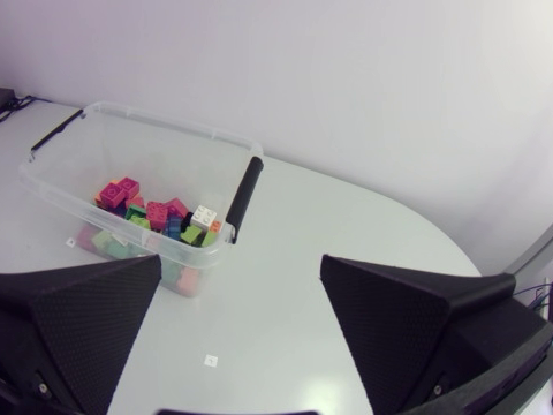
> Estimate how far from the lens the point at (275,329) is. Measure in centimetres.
35.3 centimetres
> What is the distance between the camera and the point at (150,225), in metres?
0.363 metres
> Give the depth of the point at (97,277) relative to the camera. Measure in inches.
2.3 inches
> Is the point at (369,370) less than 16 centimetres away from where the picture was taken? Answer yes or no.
Yes
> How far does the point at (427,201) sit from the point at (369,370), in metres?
0.693 metres
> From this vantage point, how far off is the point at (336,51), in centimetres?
43.6 centimetres
